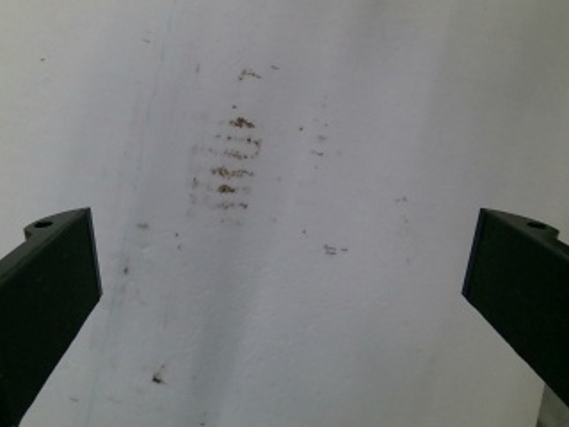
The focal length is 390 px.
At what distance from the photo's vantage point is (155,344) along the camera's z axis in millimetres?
252

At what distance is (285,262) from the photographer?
26.1 cm

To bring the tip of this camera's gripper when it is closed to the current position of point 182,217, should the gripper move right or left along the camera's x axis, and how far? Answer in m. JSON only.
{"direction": "left", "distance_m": 0.068}

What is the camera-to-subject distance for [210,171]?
0.256m

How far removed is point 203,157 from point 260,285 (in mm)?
94

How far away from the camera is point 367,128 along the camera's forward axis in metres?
0.267

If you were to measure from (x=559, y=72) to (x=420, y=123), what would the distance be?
101 millimetres

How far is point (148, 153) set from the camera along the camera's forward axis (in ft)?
0.826

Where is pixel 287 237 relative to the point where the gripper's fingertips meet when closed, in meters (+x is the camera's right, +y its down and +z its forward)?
(0.002, 0.014, 0.149)

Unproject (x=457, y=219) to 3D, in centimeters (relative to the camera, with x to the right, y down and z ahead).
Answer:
(11.6, 0.4, 27.2)

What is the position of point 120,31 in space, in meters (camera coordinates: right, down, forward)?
(-0.111, -0.123, 0.250)

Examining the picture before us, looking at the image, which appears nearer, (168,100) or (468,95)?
(168,100)

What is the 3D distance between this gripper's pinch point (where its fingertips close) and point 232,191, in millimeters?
150

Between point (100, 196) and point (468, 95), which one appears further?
point (468, 95)

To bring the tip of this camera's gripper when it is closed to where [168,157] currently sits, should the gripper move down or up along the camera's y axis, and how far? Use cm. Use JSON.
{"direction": "up", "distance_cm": 4.0}

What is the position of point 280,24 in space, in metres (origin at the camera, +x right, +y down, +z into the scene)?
(-0.003, -0.128, 0.261)

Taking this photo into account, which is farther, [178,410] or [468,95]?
[468,95]

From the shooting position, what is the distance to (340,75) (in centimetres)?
26.5

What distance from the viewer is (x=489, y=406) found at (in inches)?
10.79

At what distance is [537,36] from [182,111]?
24.7 cm

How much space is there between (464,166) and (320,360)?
0.163 metres

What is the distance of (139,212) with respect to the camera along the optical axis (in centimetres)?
25.1

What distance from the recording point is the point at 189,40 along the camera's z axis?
0.836 ft

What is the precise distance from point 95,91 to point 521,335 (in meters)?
0.263

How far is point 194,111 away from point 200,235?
0.275 feet
